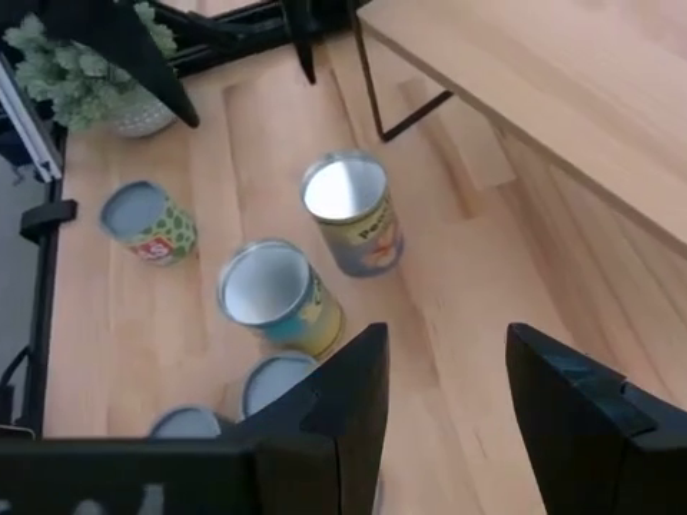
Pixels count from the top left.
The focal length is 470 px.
The can at (345,180) — how wide is it in reality in cm?
Answer:
Approx. 5.8 centimeters.
How long is the can at (345,180) in cm?
Answer:
Approx. 11.0 centimeters.
